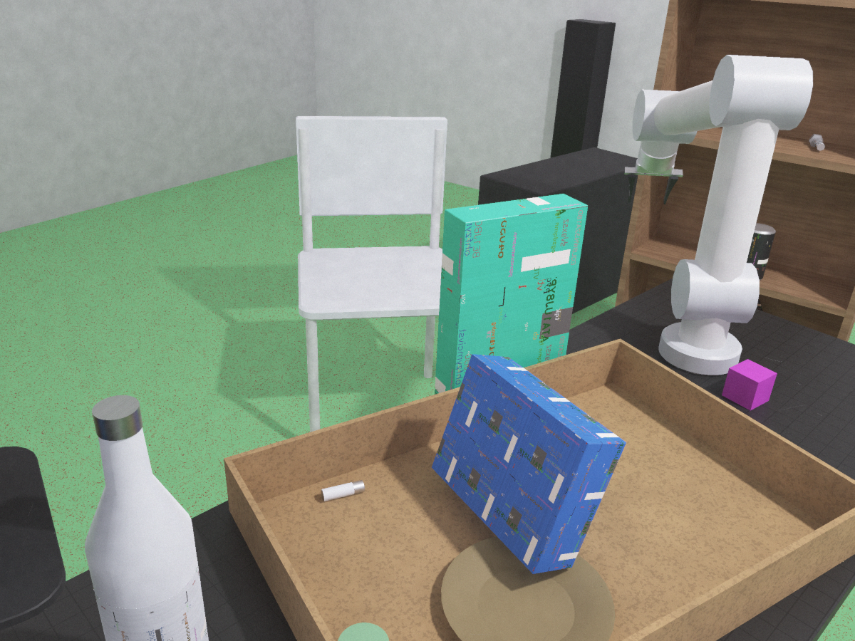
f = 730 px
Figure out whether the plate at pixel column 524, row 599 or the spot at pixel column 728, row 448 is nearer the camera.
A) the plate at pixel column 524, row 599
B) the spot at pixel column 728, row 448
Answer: A
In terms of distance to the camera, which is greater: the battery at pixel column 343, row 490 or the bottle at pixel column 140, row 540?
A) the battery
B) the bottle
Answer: A
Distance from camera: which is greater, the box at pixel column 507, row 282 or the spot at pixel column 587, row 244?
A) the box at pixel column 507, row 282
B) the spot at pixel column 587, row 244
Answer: B
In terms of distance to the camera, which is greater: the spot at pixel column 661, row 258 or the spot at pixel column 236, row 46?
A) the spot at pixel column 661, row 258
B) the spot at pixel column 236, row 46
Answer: B
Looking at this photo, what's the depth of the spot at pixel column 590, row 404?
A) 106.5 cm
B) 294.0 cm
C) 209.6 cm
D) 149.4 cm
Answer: A
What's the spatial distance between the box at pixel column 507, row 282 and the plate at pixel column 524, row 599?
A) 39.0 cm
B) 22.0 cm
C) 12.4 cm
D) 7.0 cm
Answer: A
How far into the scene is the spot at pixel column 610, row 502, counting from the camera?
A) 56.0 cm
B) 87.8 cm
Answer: B
